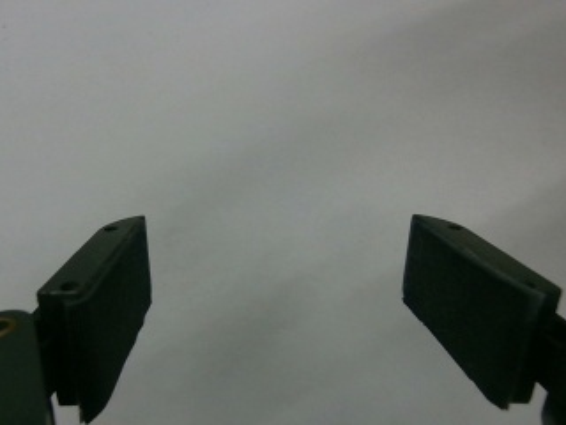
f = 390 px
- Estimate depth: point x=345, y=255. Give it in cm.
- 15.8 centimetres
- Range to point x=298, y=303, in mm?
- 149 millimetres
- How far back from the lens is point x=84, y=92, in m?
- 0.199 metres
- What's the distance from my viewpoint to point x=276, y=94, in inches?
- 7.9 inches
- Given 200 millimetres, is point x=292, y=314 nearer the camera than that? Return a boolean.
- true
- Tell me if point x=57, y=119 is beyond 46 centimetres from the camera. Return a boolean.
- false
